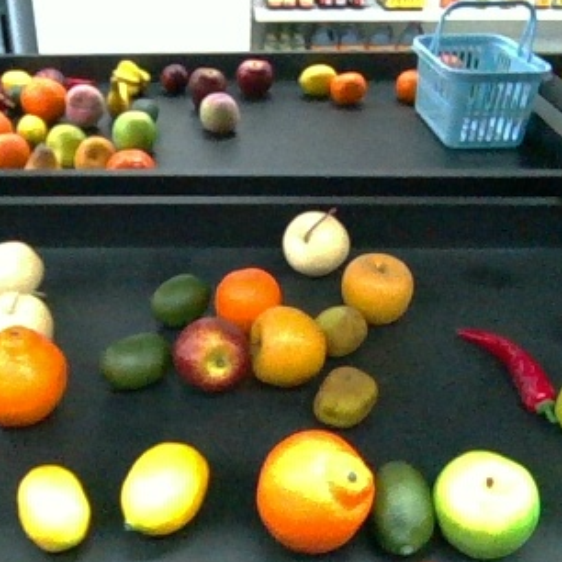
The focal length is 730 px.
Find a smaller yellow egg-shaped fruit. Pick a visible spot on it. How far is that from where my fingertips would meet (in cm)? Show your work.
Where the fingertips would meet: pixel (280, 454), depth: about 10.0 cm
Smaller yellow egg-shaped fruit: pixel (54, 507), depth: about 58.7 cm
Forward = object depth - fingertip depth = 58.7 - 10.0 = 48.7 cm
Right of the fingertips: about -14.3 cm
Down from the fingertips: about 15.2 cm
Straight-line distance = sqrt(forward^2 + right^2 + down^2) = sqrt(48.7^2 + (-14.3)^2 + 15.2^2) = 53.0 cm
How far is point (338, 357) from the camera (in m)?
0.821
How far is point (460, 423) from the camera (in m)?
0.728
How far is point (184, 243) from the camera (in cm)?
104.1
